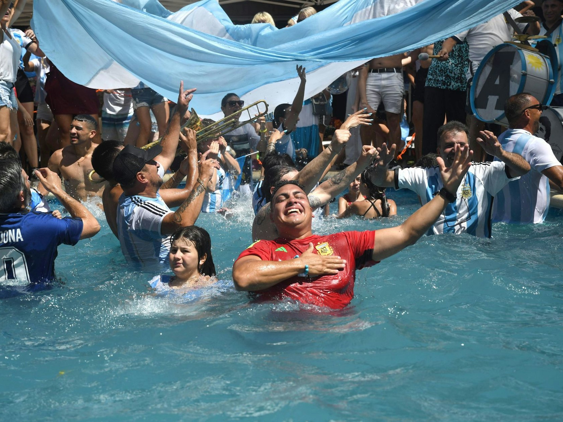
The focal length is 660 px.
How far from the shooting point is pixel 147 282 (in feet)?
16.1

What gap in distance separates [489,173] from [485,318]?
6.29 ft

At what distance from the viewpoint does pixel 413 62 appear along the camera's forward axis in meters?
11.1

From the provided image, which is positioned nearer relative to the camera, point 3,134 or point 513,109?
point 513,109

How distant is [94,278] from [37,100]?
6545 mm

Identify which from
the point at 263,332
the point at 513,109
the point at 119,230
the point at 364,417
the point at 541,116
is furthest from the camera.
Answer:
the point at 541,116

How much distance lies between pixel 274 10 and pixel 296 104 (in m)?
7.56

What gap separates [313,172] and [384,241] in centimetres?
101

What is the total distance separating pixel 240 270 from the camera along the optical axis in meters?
3.77

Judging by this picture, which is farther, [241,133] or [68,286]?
[241,133]

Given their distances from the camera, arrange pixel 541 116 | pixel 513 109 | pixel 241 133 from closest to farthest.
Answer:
pixel 513 109
pixel 541 116
pixel 241 133

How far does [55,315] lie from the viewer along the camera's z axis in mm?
4521

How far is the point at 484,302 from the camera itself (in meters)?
4.58

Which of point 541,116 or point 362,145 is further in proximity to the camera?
point 362,145

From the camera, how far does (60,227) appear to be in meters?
4.54

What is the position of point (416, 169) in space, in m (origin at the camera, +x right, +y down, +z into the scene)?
(1.25, -0.39, 6.10)

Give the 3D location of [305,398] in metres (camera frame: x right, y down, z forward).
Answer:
(0.12, 0.91, 3.21)

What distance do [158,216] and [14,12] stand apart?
492 cm

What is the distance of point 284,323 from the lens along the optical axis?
157 inches

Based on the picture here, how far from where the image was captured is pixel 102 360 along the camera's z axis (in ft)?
12.4

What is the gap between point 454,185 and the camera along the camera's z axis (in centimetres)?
388

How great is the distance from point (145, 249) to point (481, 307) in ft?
8.11

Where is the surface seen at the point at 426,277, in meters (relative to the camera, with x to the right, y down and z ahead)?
(1.14, 0.52, 5.21)
